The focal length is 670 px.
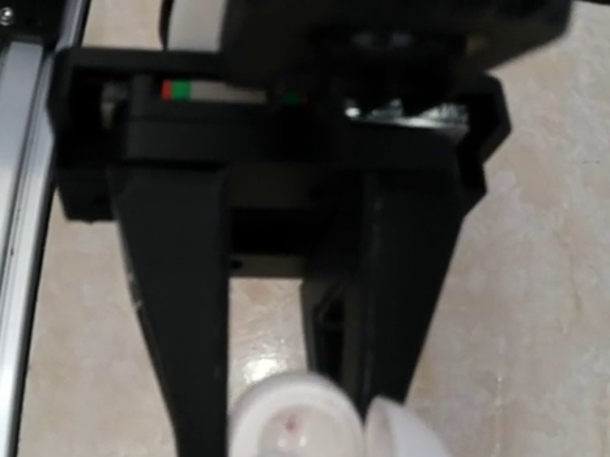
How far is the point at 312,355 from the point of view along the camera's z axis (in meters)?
0.165

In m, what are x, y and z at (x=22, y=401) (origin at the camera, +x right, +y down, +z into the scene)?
(-0.153, 0.096, 0.341)

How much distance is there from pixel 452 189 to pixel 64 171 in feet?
0.266

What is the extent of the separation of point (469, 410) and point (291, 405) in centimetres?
32.8

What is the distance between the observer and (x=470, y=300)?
17.15 inches

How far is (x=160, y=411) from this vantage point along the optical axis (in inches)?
14.12

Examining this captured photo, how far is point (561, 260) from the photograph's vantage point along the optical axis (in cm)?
46.6

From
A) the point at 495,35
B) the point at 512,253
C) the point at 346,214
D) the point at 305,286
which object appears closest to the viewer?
the point at 495,35

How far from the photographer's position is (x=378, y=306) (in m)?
0.123

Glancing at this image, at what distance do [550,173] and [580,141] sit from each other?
0.153ft

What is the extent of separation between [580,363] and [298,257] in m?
0.349

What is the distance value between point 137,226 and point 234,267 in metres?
0.063

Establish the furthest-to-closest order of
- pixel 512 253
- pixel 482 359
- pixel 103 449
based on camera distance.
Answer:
pixel 512 253
pixel 482 359
pixel 103 449

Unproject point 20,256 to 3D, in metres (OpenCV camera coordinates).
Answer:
(-0.162, 0.017, 0.360)

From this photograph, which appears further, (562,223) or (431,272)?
(562,223)

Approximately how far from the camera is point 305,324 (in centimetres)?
17.3

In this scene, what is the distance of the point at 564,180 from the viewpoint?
0.490 m

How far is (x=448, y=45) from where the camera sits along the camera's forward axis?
6.9 centimetres

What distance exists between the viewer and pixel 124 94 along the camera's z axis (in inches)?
5.05

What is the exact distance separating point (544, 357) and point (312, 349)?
1.056ft

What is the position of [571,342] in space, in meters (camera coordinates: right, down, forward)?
(0.186, 0.080, 0.449)

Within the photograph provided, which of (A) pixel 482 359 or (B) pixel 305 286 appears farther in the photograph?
(A) pixel 482 359
